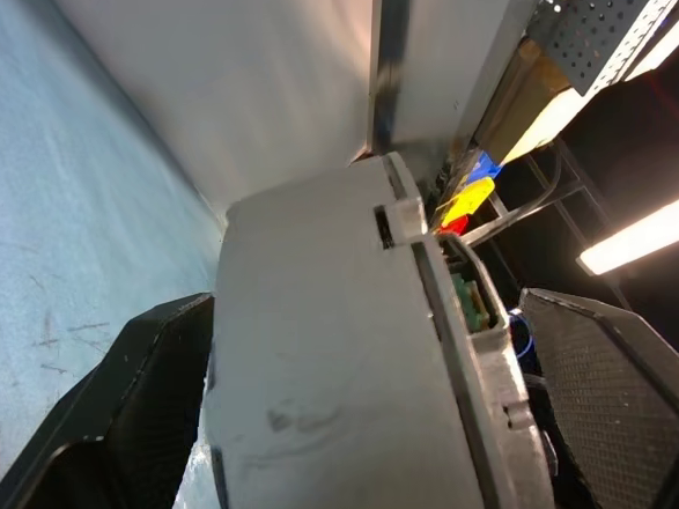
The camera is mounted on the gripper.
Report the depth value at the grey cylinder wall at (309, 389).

6.8 cm.

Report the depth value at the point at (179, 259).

49.4 cm.

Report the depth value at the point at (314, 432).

6.6 cm.

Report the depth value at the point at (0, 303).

17.9 cm.

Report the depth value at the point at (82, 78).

44.9 cm.

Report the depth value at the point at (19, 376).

16.9 cm.

